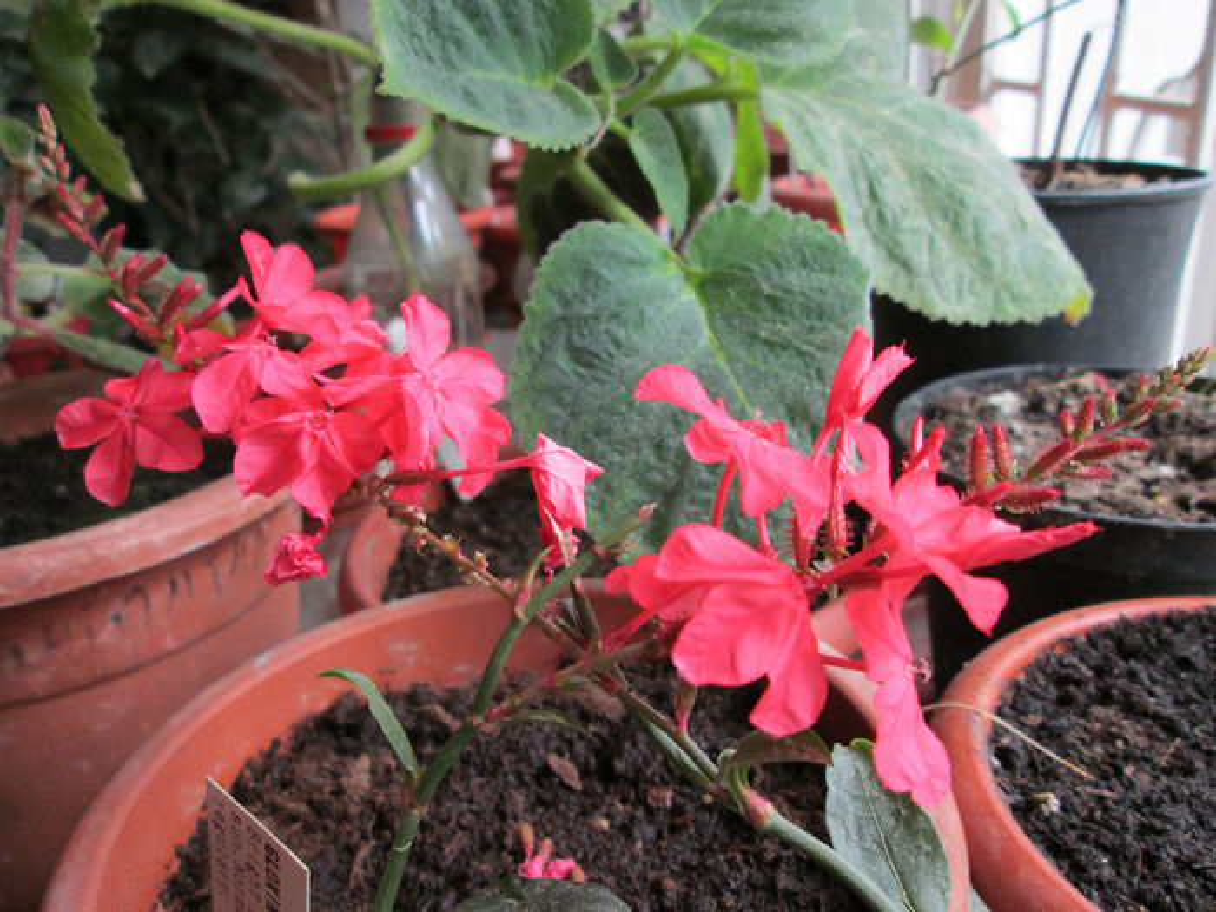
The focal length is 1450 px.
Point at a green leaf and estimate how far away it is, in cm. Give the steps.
Position in the image: (697, 322)
Endpoints: (523, 429), (850, 256)
Size in the image = √((850 - 523)² + (429 - 256)²) = 370 px
True size ≈ 10.2 cm
Distance = focal length · true size / size in the image = 1450 · 10.2 / 370 = 40.0 cm
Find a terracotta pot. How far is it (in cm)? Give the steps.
Position in the image: (971, 758)
Endpoints: (985, 900), (1055, 615)
Size in the image = √((1055 - 985)² + (900 - 615)²) = 293 px
True size ≈ 6.9 cm
Distance = focal length · true size / size in the image = 1450 · 6.9 / 293 = 34.1 cm
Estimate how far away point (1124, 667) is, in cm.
38.9
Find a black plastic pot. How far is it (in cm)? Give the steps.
Position in the image: (1112, 266)
Endpoints: (879, 409), (1209, 183)
Size in the image = √((1209 - 879)² + (409 - 183)²) = 400 px
True size ≈ 16.1 cm
Distance = focal length · true size / size in the image = 1450 · 16.1 / 400 = 58.4 cm
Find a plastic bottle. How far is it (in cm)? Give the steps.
Position in the image: (412, 244)
Endpoints: (381, 106), (452, 346)
Size in the image = √((452 - 381)² + (346 - 106)²) = 250 px
True size ≈ 10.9 cm
Distance = focal length · true size / size in the image = 1450 · 10.9 / 250 = 63.2 cm
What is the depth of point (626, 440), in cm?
37.8
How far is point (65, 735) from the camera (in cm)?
41.6
